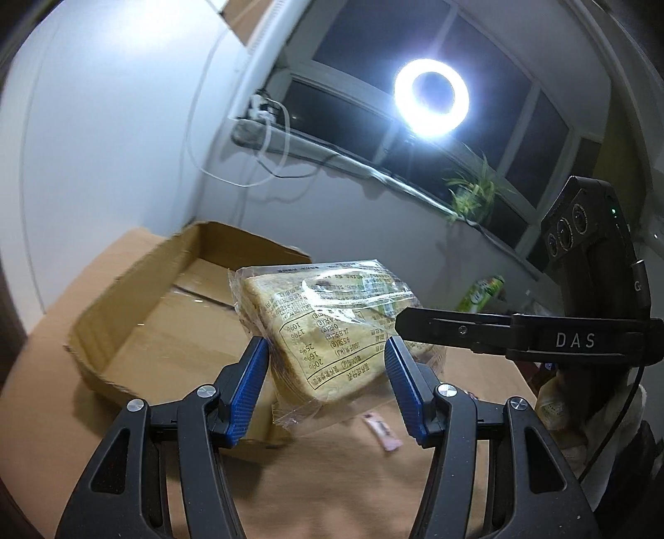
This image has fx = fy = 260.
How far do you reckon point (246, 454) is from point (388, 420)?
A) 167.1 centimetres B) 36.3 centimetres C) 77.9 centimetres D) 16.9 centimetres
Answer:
D
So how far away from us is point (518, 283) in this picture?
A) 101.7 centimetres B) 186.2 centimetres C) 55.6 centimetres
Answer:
A
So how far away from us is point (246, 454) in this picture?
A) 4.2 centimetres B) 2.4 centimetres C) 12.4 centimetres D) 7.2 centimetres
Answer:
C
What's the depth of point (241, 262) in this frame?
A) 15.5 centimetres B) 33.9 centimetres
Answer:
B
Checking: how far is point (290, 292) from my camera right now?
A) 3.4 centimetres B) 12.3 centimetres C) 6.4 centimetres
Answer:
B
